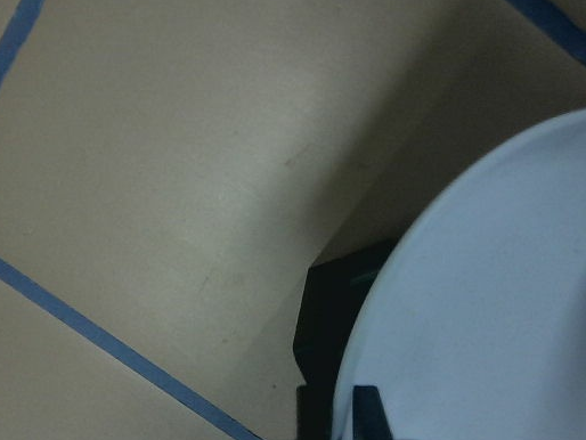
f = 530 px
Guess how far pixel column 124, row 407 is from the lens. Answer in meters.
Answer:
around 0.269 m
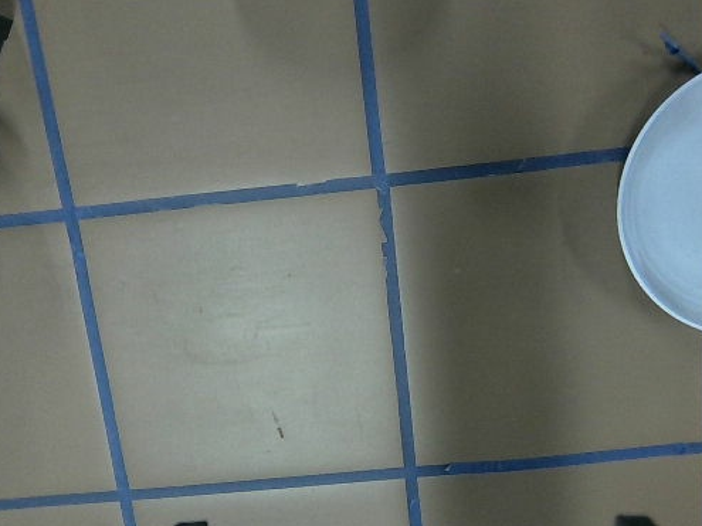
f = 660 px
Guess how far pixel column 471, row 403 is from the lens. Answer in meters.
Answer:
around 0.521 m
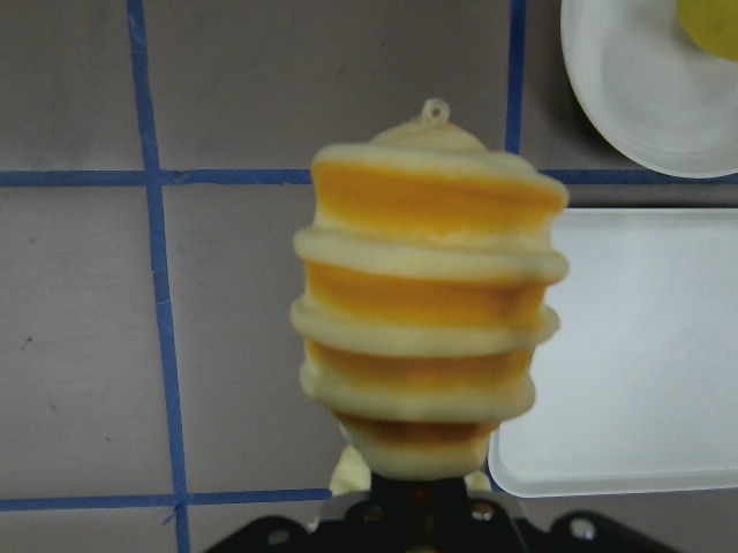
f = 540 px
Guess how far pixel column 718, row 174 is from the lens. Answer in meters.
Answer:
around 0.350 m
